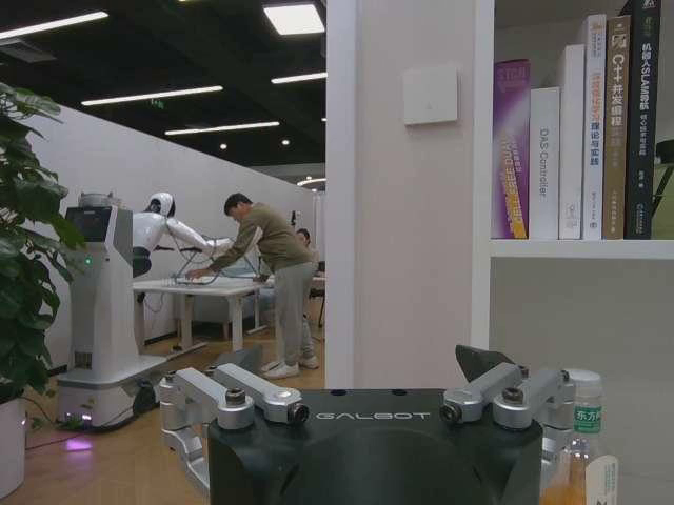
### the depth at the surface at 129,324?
2.45 m

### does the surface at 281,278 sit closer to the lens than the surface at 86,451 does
no

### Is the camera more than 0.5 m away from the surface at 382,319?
yes

